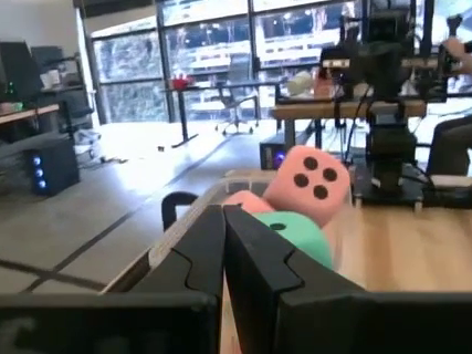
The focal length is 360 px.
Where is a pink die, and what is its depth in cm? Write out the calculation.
Pixel: (308, 187)
Edges: (280, 168), (342, 205)
Size in pixels = sqrt((342 - 280)**2 + (205 - 168)**2) = 72 px
Real size ~ 7.9 cm
Depth = focal length * real size / size in pixels = 360 * 7.9 / 72 = 39.5 cm
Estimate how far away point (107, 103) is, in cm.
601.0
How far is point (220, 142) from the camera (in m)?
4.966
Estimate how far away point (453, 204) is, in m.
0.676
